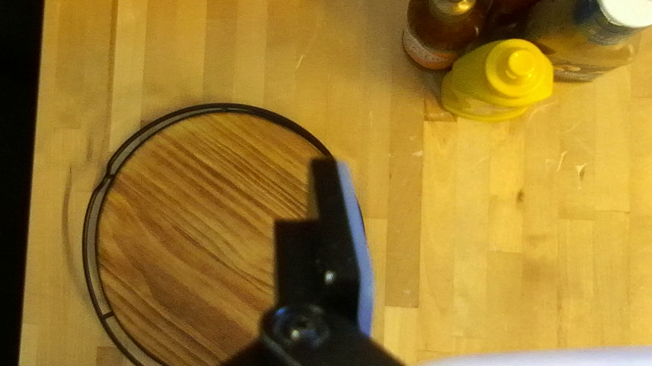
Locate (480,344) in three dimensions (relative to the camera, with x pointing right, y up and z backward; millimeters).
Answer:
(127, -134, -661)

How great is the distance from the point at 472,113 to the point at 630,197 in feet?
0.510

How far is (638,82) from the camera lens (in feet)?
2.164

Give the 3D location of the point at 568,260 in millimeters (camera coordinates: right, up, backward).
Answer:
(200, -64, -660)

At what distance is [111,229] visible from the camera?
2.135 ft

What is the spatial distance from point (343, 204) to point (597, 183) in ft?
1.889

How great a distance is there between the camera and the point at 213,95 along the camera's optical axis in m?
0.675

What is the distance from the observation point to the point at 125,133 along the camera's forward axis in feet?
2.225

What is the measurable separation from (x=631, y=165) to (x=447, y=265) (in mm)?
173

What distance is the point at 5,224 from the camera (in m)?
0.875

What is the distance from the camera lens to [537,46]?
0.567 m

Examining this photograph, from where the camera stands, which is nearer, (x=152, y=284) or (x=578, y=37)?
(x=578, y=37)

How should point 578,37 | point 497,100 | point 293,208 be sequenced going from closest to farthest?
point 578,37 < point 497,100 < point 293,208

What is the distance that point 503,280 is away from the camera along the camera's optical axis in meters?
0.662

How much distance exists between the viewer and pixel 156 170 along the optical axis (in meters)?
0.650

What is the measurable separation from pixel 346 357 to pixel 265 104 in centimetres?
58.2

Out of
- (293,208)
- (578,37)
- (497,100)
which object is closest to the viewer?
(578,37)

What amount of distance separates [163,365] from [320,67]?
0.293 m

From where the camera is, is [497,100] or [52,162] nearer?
[497,100]

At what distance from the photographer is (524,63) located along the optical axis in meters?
0.525

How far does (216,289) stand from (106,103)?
0.199 meters

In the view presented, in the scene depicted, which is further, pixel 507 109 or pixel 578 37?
pixel 507 109

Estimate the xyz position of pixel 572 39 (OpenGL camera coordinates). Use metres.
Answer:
(0.164, 0.097, -0.520)
